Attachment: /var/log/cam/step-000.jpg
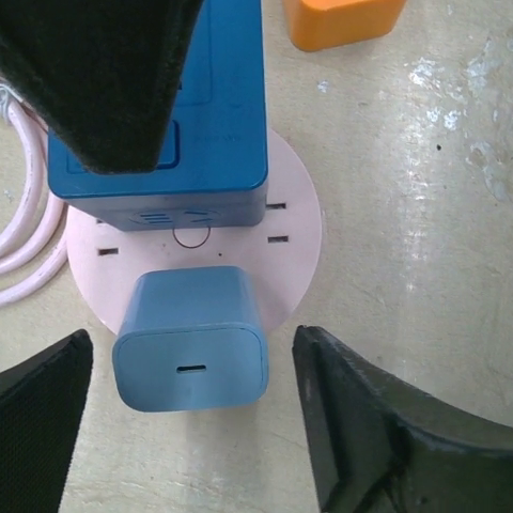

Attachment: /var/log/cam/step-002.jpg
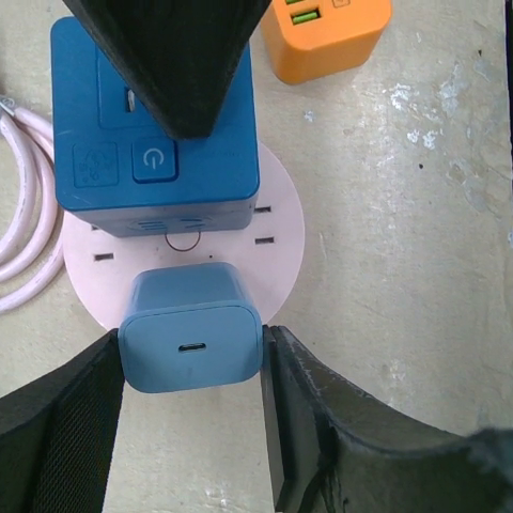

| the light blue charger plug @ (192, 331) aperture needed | 4 centimetres |
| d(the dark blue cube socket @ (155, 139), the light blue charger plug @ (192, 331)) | 6 centimetres |
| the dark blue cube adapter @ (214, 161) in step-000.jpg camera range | 12 centimetres |
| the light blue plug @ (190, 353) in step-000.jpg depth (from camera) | 12 centimetres |
